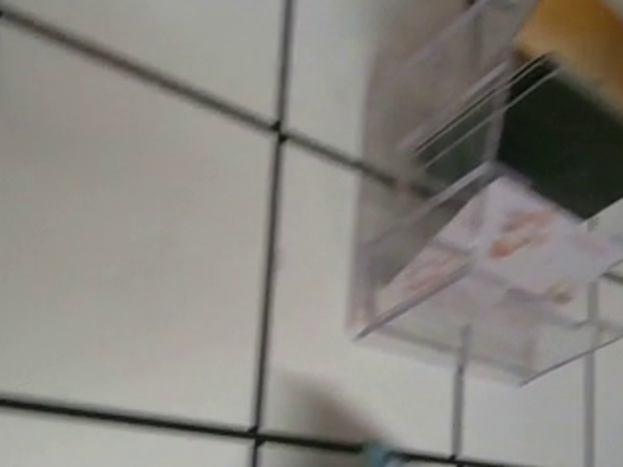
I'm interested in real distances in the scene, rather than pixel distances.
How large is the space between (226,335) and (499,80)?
11.7 cm

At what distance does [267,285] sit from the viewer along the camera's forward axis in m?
0.25

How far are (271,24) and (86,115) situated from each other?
0.08 m

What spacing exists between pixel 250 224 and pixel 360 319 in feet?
0.18

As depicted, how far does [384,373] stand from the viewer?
0.28 metres

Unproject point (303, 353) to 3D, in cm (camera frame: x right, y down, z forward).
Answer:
(-0.3, 3.9, 25.3)

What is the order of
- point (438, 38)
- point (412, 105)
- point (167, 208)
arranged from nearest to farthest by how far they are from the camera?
point (167, 208) → point (412, 105) → point (438, 38)

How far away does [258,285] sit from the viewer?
0.805ft

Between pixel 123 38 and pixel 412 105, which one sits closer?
pixel 123 38

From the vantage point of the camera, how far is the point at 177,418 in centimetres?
21.5

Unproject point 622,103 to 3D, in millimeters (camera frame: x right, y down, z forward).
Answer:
(112, -46, 308)

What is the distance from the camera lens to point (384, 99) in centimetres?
30.6

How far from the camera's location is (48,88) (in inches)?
8.20

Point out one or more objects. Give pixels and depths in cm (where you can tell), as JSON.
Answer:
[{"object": "clear stand", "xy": [511, 190]}, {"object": "card holder", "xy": [501, 274], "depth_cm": 29.0}]

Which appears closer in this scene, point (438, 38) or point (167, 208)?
point (167, 208)

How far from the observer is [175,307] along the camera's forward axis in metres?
0.22

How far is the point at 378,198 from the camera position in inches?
11.34

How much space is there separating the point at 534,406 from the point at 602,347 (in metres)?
0.07
